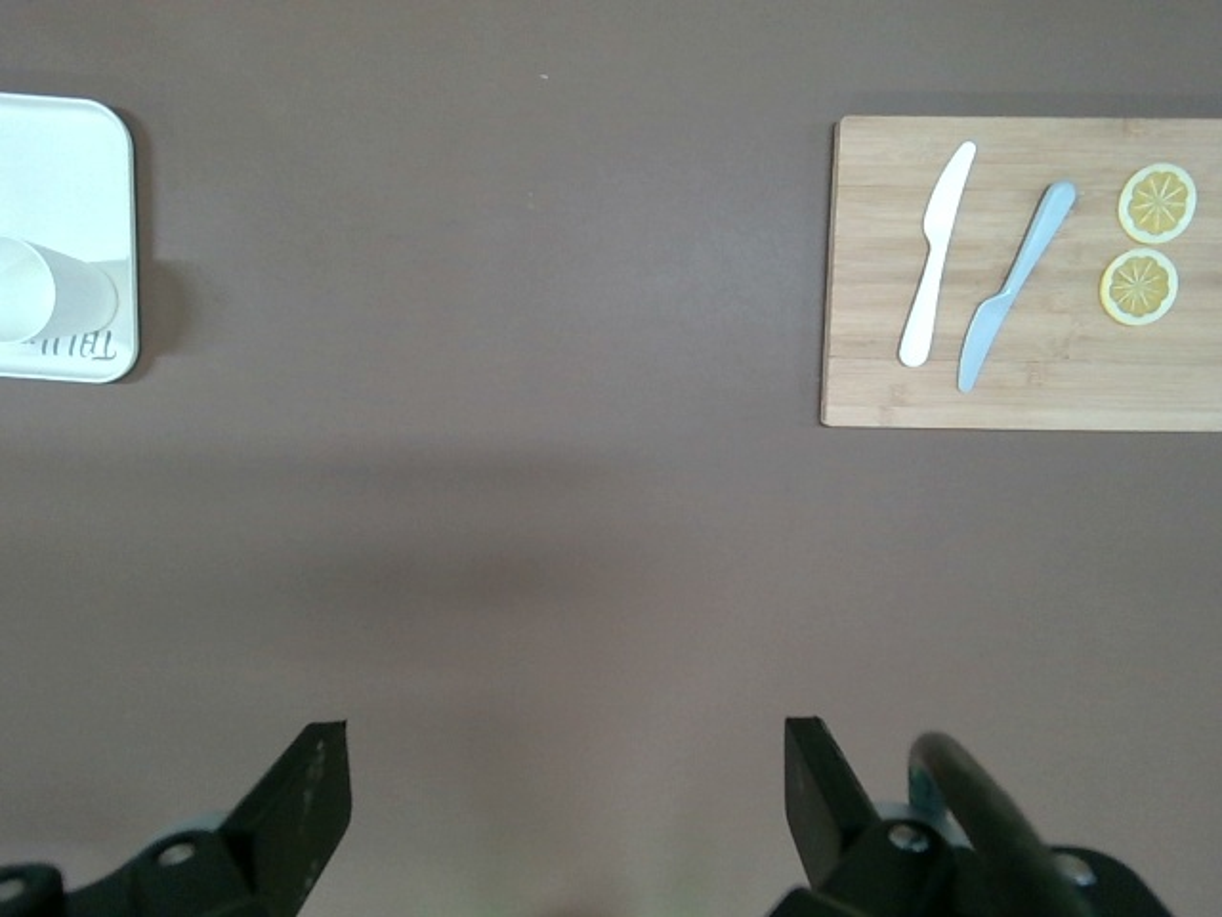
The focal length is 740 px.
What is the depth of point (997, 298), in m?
0.58
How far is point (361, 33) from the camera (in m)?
0.57
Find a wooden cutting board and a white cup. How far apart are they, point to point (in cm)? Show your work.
Wooden cutting board: at (1066, 367), depth: about 59.3 cm
White cup: at (52, 295), depth: about 52.7 cm
Offset in the image plane: about 77.2 cm
Depth offset = 59.3 - 52.7 = 6.6 cm
Distance = sqrt(offset in the image plane^2 + depth offset^2) = sqrt(77.2^2 + 6.6^2) = 77.5 cm
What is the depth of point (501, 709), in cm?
65.0
